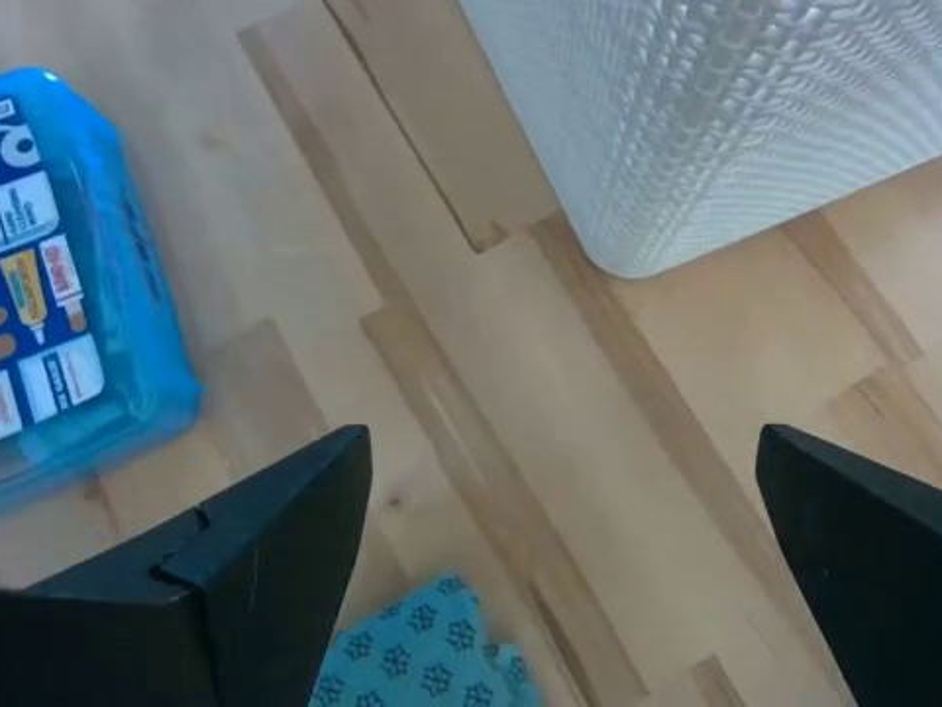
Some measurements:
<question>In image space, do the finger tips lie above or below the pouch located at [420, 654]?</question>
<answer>above</answer>
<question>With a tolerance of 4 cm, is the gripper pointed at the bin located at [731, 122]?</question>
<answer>no</answer>
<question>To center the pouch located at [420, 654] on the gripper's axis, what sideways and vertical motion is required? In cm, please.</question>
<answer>4.4 to the left, then 11.5 down</answer>
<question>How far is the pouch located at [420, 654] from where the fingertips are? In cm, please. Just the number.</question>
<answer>14.2</answer>
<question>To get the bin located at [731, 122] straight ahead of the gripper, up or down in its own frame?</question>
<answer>up</answer>
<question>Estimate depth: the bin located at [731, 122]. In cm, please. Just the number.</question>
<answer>13.2</answer>
